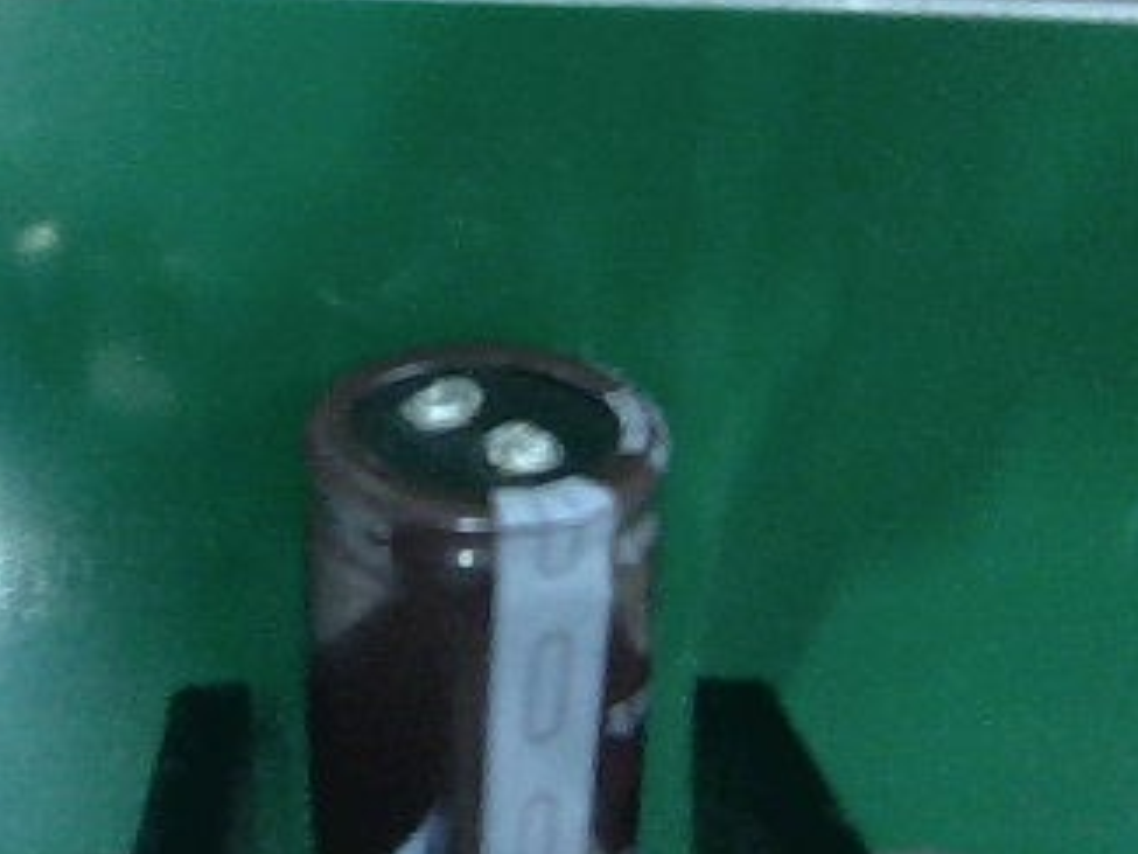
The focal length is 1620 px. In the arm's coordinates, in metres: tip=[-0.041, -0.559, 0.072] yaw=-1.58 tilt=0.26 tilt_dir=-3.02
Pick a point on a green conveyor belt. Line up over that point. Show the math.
Green conveyor belt: at (1031, 337)
Spot straight below the gripper: (467, 779)
Gap right in the picture ≈ 0.054 m
Gap up in the picture ≈ 0.043 m
Picture right, in the arm's axes = (cos(yaw), sin(yaw)) = (cos(-1.58), sin(-1.58)) = (-0.009, -1.000)
Picture up, in the arm's axes = (-sin(yaw), cos(yaw)) = (1.000, -0.009)
Move = gap right × picture right + gap up × picture up = 0.054 × (-0.009, -1.000) + 0.043 × (1.000, -0.009) = (0.043, -0.054) m
Target = tip + move = (-0.041, -0.559) + (0.043, -0.054) = (0.002, -0.613) m
Distance to move = √(0.043² + (-0.054)²) = 0.069 m
Lined up before moving (within 0.02 m)? 0.069 ≥ 0.02, so no
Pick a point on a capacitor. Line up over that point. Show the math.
Capacitor: at (484, 719)
Spot straight below the gripper: (467, 779)
Gap right in the picture ≈ -0.001 m
Gap up in the picture ≈ 0.026 m
Picture right, in the arm's axes = (cos(yaw), sin(yaw)) = (cos(-1.58), sin(-1.58)) = (-0.009, -1.000)
Picture up, in the arm's axes = (-sin(yaw), cos(yaw)) = (1.000, -0.009)
Move = gap right × picture right + gap up × picture up = -0.001 × (-0.009, -1.000) + 0.026 × (1.000, -0.009) = (0.026, 0.001) m
Target = tip + move = (-0.041, -0.559) + (0.026, 0.001) = (-0.015, -0.558) m
Distance to move = √(0.026² + 0.001²) = 0.026 m
Lined up before moving (within 0.02 m)? 0.026 ≥ 0.02, so no
